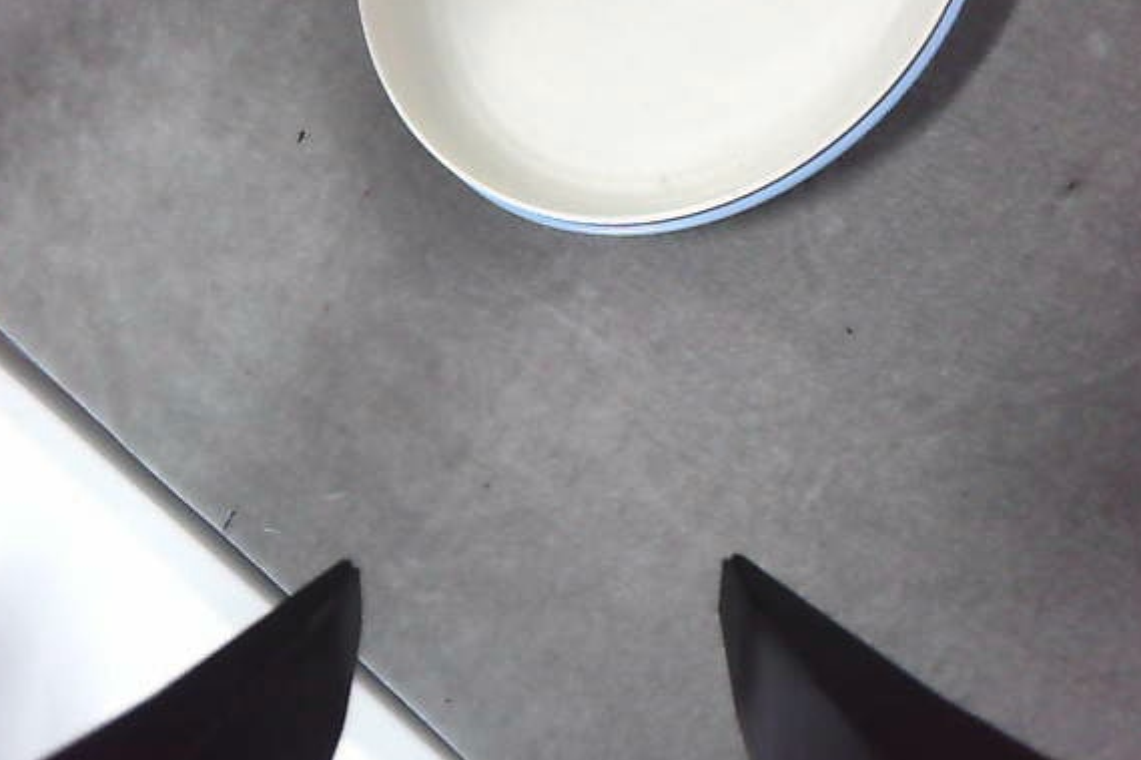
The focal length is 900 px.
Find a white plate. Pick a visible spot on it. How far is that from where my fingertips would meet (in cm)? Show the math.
Where the fingertips would meet: pixel (544, 589), depth ≈ 12.3 cm
White plate: pixel (644, 63), depth ≈ 31.1 cm
Forward = object depth - fingertip depth = 31.1 - 12.3 = 18.8 cm
Right of the fingertips ≈ 3.6 cm
Down from the fingertips ≈ -13.6 cm
Straight-line distance = √(forward² + right² + down²) = √(18.8² + 3.6² + (-13.6)²) = 23.5 cm
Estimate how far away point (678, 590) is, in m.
0.288
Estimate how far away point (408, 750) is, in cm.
31.6
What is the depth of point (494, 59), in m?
0.334
